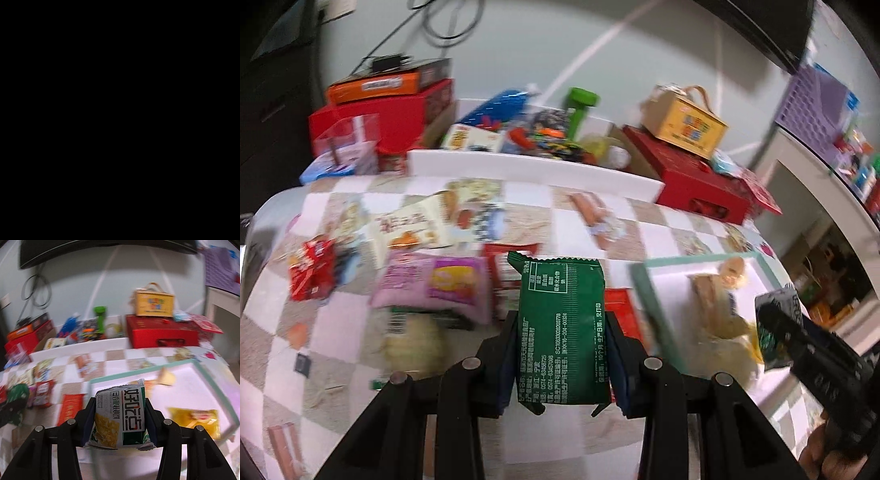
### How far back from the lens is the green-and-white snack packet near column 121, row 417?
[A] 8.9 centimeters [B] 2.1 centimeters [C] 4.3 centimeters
[A]

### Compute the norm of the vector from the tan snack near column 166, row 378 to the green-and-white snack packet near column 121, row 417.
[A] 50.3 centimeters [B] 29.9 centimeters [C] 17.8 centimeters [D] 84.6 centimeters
[C]

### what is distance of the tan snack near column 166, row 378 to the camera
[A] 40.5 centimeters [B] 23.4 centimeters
[B]

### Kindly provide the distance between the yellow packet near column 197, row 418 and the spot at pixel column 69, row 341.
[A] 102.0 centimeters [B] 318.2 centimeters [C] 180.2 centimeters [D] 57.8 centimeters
[D]

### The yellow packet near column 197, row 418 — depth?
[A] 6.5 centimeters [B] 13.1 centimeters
[B]

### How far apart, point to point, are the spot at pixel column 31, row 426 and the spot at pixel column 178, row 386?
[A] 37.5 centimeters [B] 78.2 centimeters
[A]

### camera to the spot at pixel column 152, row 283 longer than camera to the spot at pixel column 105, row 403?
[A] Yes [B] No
[A]

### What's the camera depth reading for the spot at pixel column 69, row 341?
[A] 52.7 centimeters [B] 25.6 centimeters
[A]

